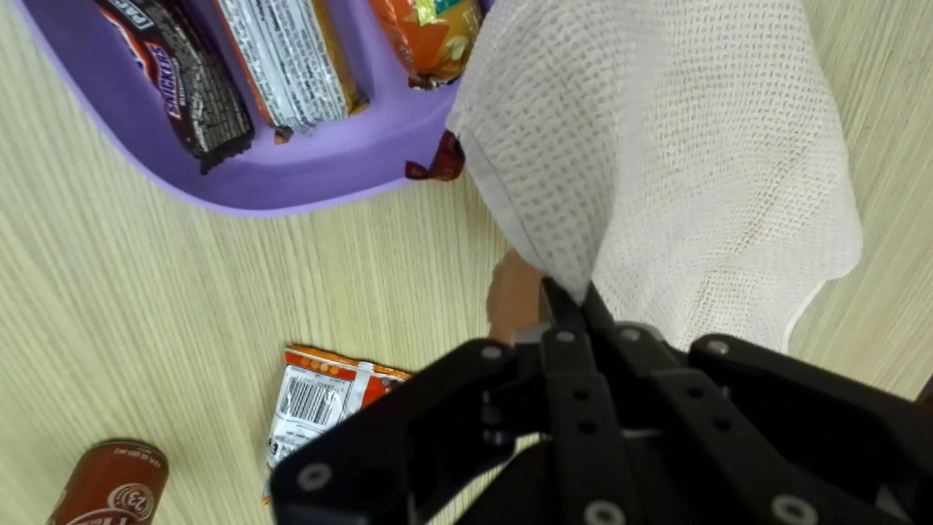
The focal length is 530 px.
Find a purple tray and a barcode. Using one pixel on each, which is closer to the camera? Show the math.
Purple tray: pixel (338, 166), depth ≈ 27.4 cm
Barcode: pixel (309, 399), depth ≈ 34.0 cm
Depths: 27.4 < 34.0
Closer: purple tray
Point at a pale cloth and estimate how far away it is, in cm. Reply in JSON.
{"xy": [591, 90], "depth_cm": 15.2}
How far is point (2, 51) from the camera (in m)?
0.23
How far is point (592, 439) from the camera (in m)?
0.08
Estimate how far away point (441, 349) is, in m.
0.36
